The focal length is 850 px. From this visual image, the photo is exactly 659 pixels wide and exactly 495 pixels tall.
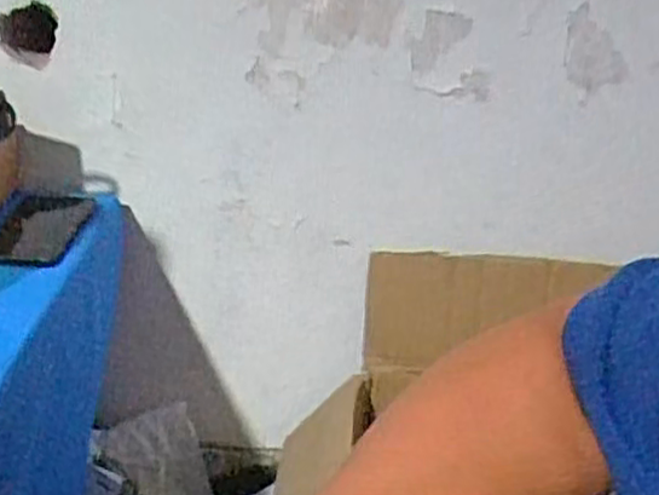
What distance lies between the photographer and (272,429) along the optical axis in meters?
1.089

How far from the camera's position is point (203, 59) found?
3.085 feet

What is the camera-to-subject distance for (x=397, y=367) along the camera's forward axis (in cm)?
98.8

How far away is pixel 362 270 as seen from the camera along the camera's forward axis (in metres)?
1.009

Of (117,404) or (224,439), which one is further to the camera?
(224,439)

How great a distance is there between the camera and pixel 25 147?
931mm

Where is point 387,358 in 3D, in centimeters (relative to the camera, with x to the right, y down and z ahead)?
(6.9, 13.3, 101.2)

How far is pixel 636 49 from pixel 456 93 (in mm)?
189

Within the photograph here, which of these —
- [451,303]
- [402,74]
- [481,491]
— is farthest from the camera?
[451,303]

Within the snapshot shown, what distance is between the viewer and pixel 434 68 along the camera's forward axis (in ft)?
2.970

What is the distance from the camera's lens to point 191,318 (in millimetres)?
1021

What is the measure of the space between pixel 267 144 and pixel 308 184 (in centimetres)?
6.4

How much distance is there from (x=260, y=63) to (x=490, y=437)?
65.4 cm

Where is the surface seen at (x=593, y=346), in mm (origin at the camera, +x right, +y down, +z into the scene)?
(108, 41, 351)

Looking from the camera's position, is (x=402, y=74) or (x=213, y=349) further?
(x=213, y=349)

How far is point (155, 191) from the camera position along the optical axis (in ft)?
3.135

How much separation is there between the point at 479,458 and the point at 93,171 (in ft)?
2.367

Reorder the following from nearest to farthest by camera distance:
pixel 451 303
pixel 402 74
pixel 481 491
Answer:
1. pixel 481 491
2. pixel 402 74
3. pixel 451 303

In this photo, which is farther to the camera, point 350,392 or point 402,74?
point 350,392

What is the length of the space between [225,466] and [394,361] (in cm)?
25.9

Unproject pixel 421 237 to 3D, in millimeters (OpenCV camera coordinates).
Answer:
(104, -11, 968)

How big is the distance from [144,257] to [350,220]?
0.800ft

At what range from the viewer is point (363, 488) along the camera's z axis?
0.328 meters
